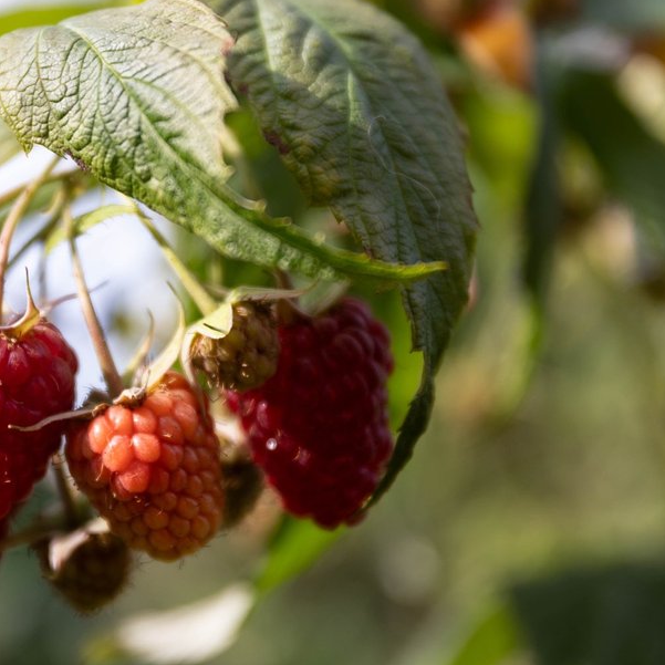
The distance from the raspberry at column 324, row 414 to the orange unripe raspberry at column 153, row 469 is 0.8 inches.
Measured end to end, the fruit stalk at column 92, row 315 is approximately 0.8 inches.
The distance between the lens and the berry cluster at column 107, row 442 is 7.2 inches.
The orange unripe raspberry at column 153, row 469 is approximately 0.6 inches in width.
Edge to edge, the raspberry at column 324, row 414 spans 0.7 inches.
